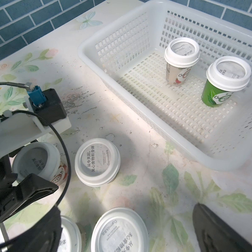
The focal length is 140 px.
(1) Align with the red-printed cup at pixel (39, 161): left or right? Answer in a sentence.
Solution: From the hand's current position, the red-printed cup at pixel (39, 161) is to the left.
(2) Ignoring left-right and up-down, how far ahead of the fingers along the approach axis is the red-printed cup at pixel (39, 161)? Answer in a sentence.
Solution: Depth-wise, along the approach, the red-printed cup at pixel (39, 161) lies in front of the fingers by 12.3 centimeters.
